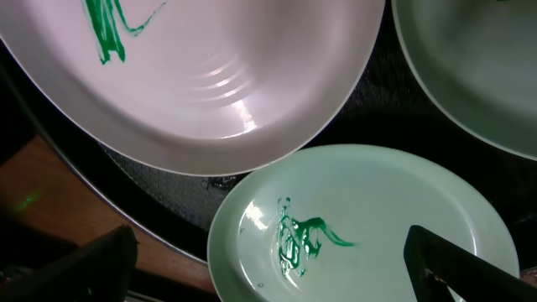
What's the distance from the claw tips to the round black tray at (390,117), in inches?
4.1 in.
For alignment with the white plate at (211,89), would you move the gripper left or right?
Left.
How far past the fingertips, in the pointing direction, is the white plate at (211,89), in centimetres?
8.7 cm.
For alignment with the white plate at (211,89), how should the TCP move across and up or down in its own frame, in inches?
Left 1.3 in, then up 1.5 in.
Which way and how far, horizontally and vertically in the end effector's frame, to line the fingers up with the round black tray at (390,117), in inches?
Right 2.7 in, then up 1.0 in.
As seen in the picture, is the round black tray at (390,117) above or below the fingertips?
Above.
